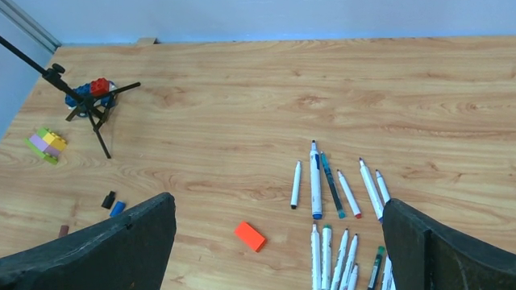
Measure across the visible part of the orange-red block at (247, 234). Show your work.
Actual size ≈ 5.1 cm
Edge pixels: (238, 226), (262, 247)
Size in pixels = √((262 − 238)² + (247 − 226)²) = 32 px
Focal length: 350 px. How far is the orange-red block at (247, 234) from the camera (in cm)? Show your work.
Distance = focal length × actual size / size in pixels = 350 × 5.1 / 32 = 55.8 cm
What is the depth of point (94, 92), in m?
0.734
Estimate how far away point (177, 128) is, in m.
0.692
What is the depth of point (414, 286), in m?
0.110
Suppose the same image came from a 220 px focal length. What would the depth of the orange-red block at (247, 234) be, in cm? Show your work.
Distance = focal length × actual size / size in pixels = 220 × 5.1 / 32 = 35.1 cm
